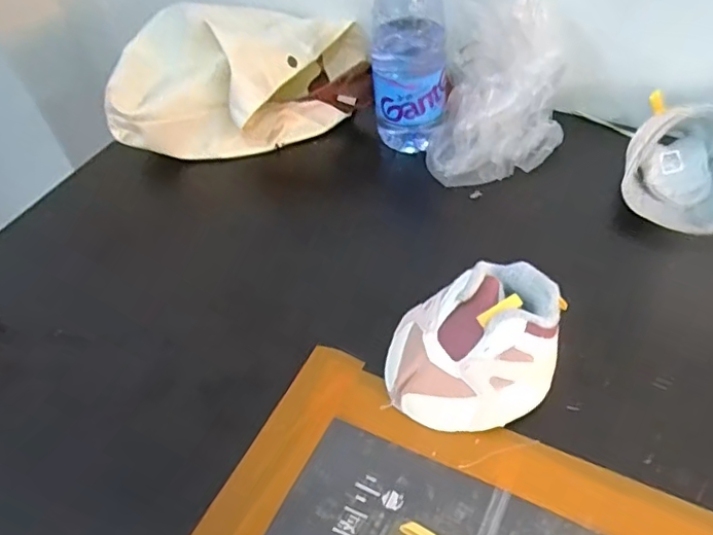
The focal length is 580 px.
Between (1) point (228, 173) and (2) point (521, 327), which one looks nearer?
(2) point (521, 327)

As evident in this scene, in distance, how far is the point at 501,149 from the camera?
532mm

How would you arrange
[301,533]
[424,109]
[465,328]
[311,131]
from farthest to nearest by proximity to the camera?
[311,131] > [424,109] > [465,328] > [301,533]

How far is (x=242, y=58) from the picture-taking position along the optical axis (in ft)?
1.94

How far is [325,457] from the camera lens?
393 millimetres

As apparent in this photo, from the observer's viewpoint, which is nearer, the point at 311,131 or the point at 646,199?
the point at 646,199

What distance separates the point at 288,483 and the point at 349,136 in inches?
15.32

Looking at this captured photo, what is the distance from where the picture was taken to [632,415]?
38.1 cm

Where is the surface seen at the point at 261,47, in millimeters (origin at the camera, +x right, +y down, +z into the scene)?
(-92, -220, 613)

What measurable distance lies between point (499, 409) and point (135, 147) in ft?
1.50

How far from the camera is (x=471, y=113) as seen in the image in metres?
0.56

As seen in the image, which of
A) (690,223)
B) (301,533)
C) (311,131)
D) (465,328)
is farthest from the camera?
(311,131)

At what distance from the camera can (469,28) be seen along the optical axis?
1.943ft

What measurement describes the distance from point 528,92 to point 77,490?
0.50m

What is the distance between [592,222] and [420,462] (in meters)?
0.29

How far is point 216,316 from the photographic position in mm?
491

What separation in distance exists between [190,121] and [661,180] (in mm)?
454

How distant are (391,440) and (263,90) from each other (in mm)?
369

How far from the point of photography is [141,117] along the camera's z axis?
1.919ft

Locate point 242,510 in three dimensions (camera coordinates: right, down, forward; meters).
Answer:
(-0.072, 0.157, 0.376)

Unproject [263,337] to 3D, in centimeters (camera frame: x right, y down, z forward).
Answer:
(-7.6, 6.0, 49.9)

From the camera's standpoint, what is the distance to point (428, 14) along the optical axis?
1.737ft
